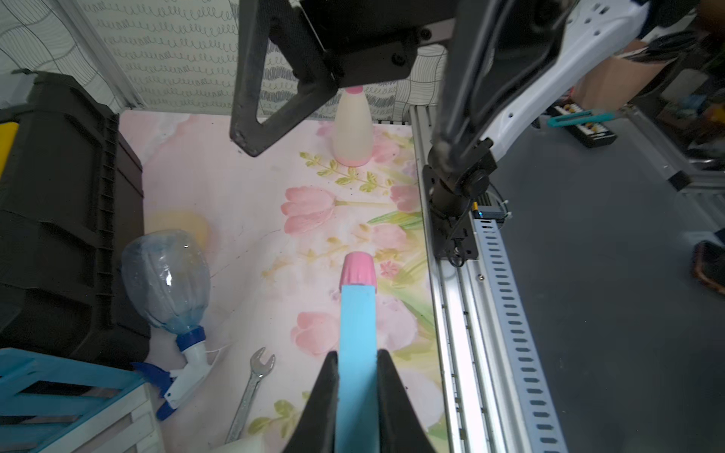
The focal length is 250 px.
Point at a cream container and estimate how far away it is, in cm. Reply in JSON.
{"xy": [351, 129], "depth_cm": 47.7}
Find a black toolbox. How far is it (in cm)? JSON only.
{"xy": [66, 219], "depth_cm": 26.5}
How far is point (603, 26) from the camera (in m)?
0.28
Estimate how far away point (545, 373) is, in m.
0.33
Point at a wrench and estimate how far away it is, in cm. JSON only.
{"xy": [251, 388], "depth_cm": 31.2}
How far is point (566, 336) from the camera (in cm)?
35.4
